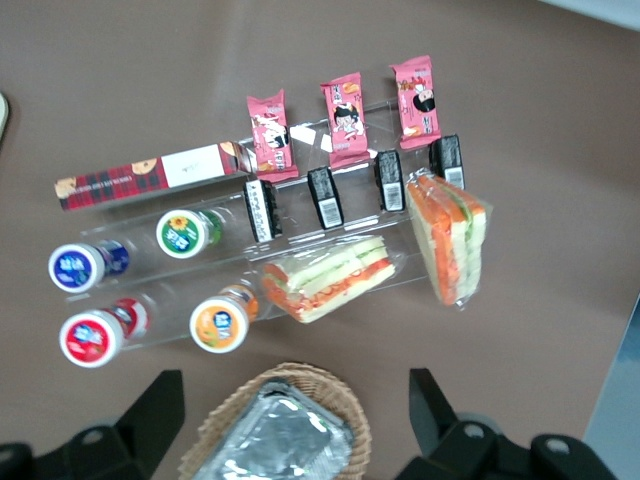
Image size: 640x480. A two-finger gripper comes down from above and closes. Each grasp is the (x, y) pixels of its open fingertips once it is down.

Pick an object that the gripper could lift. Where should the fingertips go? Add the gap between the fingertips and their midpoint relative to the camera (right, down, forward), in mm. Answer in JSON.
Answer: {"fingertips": [[80, 234], [96, 296]], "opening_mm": 76, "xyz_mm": [-286, 31, 464]}

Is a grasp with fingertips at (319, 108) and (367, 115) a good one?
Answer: Yes

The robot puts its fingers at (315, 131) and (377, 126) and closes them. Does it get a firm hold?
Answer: Yes

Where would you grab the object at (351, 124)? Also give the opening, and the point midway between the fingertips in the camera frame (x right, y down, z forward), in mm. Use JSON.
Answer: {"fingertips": [[322, 129], [369, 123]], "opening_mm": 68, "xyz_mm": [31, -164, 554]}

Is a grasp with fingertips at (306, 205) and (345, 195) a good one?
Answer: Yes

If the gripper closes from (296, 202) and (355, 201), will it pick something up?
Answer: Yes

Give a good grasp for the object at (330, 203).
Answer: [[306, 206], [346, 193]]

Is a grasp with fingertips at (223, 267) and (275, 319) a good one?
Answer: No

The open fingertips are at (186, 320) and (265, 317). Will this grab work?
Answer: Yes

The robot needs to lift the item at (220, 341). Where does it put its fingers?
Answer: [[199, 292], [252, 342]]

